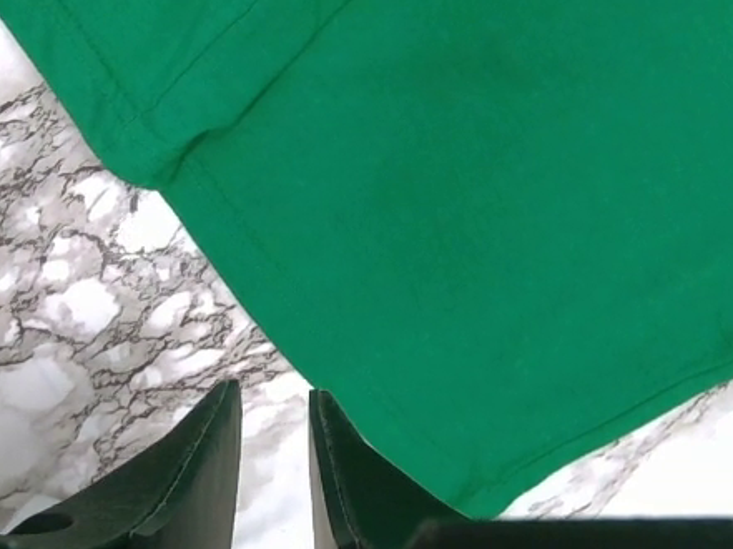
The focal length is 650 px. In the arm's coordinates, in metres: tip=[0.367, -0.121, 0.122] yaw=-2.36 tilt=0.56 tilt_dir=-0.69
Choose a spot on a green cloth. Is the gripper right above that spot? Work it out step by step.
Green cloth: pixel (494, 158)
Going straight down, the gripper lands at: (297, 285)
Offset right in the picture ~ 0.069 m
Offset up in the picture ~ 0.047 m
Picture right, in the arm's axes = (cos(yaw), sin(yaw)) = (cos(-2.36), sin(-2.36)) = (-0.710, -0.704)
Picture up, in the arm's axes = (-sin(yaw), cos(yaw)) = (0.704, -0.710)
Move = offset right * picture right + offset up * picture up = 0.069 * (-0.710, -0.704) + 0.047 * (0.704, -0.710) = (-0.016, -0.082) m
Goal = tip + move = (0.367, -0.121) + (-0.016, -0.082) = (0.351, -0.203) m
Distance to move = sqrt((-0.016)**2 + (-0.082)**2) = 0.084 m
Lined up (within 0.02 m)? 0.084 >= 0.02, so no
